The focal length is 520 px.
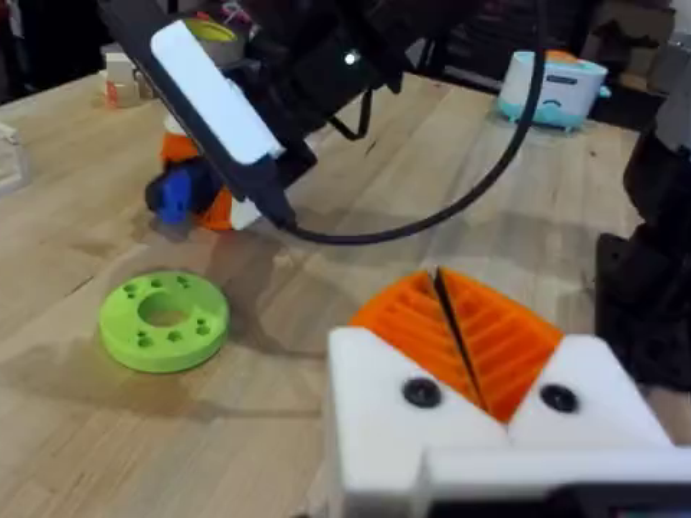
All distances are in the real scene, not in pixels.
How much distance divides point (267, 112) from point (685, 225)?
12.61 inches

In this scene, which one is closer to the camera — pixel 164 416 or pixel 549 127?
pixel 164 416

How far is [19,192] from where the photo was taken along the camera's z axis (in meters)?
0.480

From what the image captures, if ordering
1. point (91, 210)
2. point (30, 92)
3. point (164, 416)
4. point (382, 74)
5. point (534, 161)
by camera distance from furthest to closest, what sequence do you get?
point (30, 92) → point (534, 161) → point (91, 210) → point (382, 74) → point (164, 416)

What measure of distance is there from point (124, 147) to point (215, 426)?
38.8cm

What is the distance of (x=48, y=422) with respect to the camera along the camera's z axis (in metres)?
0.299

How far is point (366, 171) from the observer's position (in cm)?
62.0

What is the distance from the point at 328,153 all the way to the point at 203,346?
36.2 cm

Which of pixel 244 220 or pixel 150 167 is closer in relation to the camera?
pixel 244 220

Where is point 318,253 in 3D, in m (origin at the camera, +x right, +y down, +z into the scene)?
(-0.025, -0.005, 0.477)

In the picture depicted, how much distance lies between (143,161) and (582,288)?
0.462 m

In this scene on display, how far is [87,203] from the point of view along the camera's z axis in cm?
48.2

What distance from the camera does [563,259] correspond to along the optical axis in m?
0.533

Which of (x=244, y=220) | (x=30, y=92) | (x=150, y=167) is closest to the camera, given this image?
(x=244, y=220)

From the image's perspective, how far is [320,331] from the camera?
39.8 cm

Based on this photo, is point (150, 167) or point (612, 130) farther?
point (612, 130)

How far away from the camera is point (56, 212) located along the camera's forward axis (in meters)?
0.464

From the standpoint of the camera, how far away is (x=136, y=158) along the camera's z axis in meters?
0.563

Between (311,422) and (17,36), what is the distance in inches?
104.58

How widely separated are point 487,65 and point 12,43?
6.740 ft

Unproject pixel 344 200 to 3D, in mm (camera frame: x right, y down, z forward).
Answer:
(-1, -62, 560)

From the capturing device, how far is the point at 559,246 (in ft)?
1.811

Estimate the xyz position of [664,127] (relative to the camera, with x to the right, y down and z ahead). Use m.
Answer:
(0.232, -0.096, 0.402)
